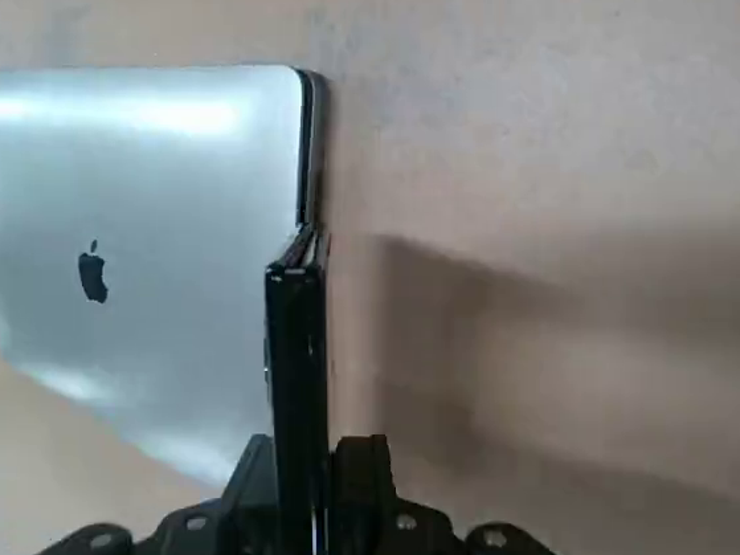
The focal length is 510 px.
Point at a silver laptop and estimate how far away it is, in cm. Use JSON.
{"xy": [143, 191], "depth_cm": 25.0}
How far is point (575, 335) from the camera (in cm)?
15.8
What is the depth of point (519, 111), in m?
0.155
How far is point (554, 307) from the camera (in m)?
0.160
